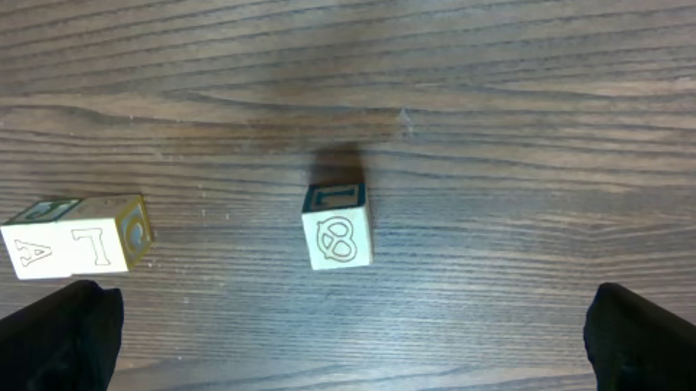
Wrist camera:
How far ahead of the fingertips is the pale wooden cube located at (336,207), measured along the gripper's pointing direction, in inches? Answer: 4 in
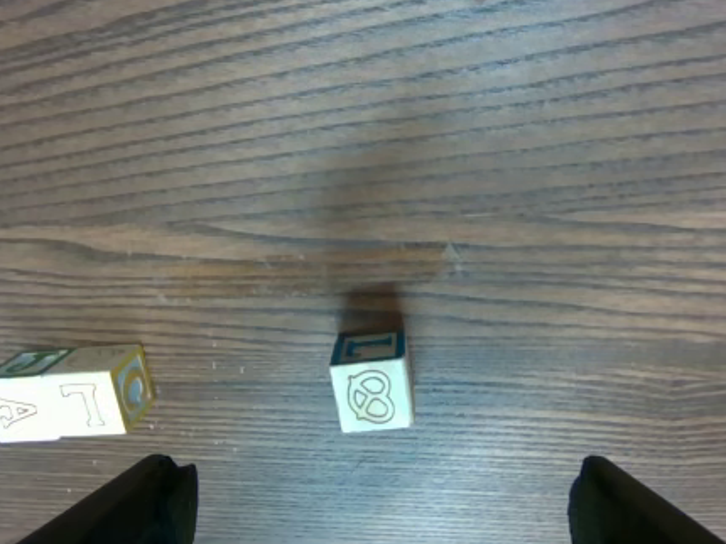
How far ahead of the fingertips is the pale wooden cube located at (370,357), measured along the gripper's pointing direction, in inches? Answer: 4 in
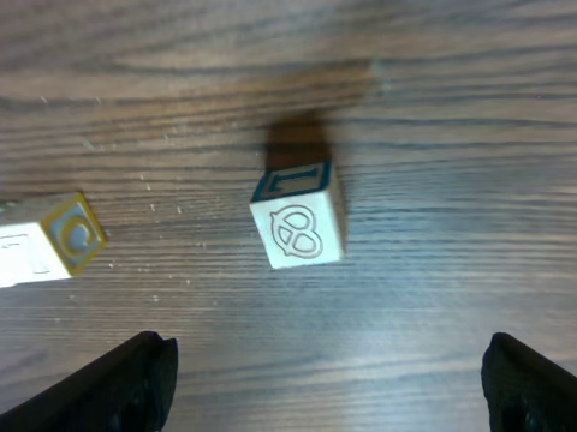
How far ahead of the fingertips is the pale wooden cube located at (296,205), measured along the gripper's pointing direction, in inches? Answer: 2 in
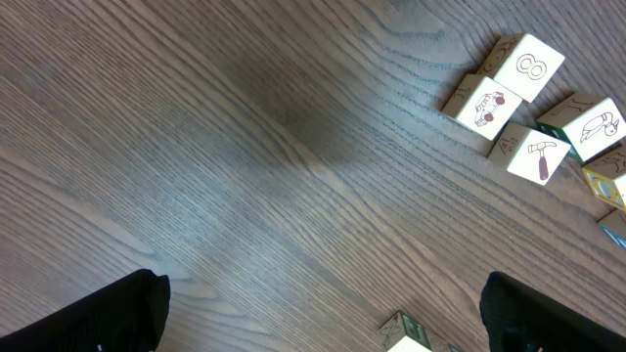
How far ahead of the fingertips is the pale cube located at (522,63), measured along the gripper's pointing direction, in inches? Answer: 5 in
